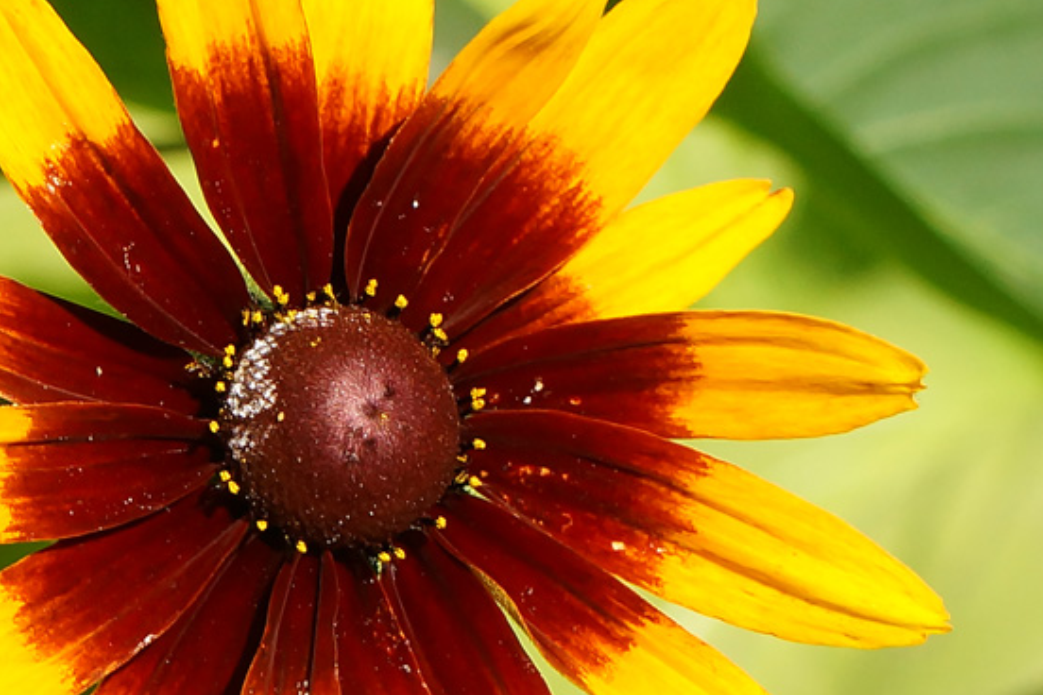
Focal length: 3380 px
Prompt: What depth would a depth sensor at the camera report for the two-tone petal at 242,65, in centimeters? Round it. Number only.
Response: 22

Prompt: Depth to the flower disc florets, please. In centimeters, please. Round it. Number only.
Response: 22

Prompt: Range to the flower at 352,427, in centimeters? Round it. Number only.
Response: 22

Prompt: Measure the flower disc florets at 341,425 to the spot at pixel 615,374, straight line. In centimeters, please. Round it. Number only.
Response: 2

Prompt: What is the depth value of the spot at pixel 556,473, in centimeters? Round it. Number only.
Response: 23

